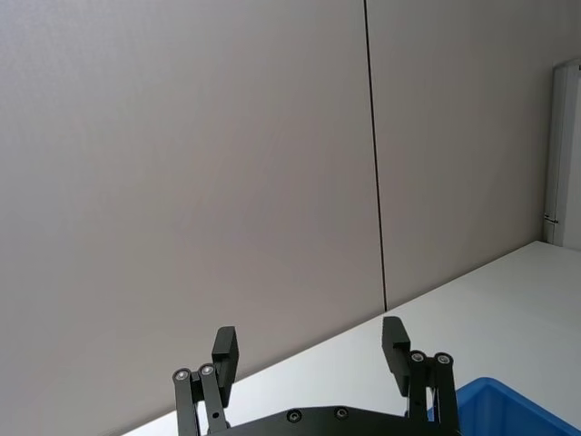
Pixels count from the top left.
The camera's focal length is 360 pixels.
**What's the range from the camera to the surface at 35,246?**
approximately 35.4cm

**What's the range from the camera to the surface at 122,420?**
approximately 42.8cm

**What's the range from the camera to the surface at 152,90?**
approximately 38.2cm

**What's the range from the camera to the surface at 63,176?**
approximately 35.6cm

